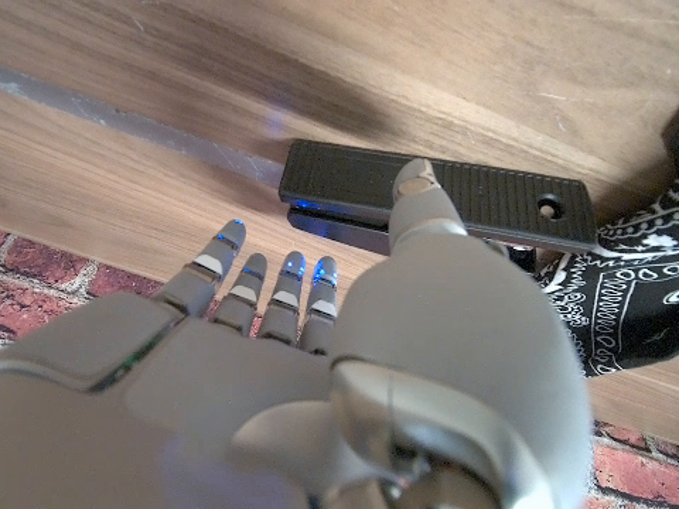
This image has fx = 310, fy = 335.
1. Give me the depth of the bandana at <654, 283>. Measure in m. Roughly is fine.
0.20
2. Give me the depth of the surface at <648, 208>. Measure in m. Roughly is fine.
0.17
3. Give me the depth of the surface at <44, 50>. Measure in m. Roughly is fine.
0.16
4. Give me the depth of the surface at <228, 65>. Measure in m. Roughly is fine.
0.15
